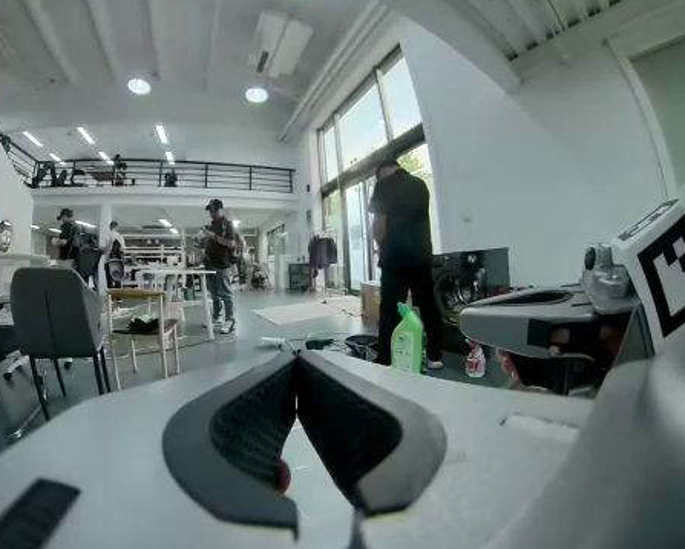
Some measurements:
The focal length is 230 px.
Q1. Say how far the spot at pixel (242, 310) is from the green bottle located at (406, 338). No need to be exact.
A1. The direct distance between the spot at pixel (242, 310) and the green bottle located at (406, 338) works out to 3.5 metres.

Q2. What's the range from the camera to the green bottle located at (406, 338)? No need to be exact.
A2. From where the picture was taken, the green bottle located at (406, 338) is about 0.6 metres away.

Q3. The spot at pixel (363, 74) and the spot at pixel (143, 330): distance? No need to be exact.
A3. The segment joining the spot at pixel (363, 74) and the spot at pixel (143, 330) has a length of 5.1 metres.

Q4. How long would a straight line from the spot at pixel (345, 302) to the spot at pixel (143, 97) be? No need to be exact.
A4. Going straight from the spot at pixel (345, 302) to the spot at pixel (143, 97) covers 7.1 metres.

